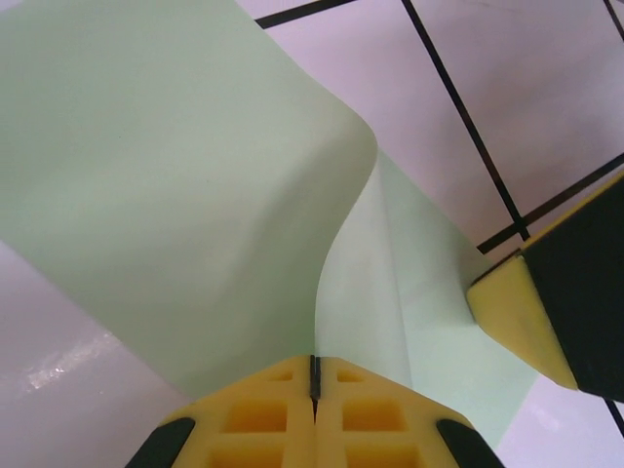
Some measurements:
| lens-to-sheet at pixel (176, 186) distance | 11 cm |
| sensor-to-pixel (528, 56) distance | 15 cm |
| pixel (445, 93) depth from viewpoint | 14 cm |
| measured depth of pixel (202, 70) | 12 cm |
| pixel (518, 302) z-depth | 10 cm |
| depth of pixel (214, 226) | 11 cm |
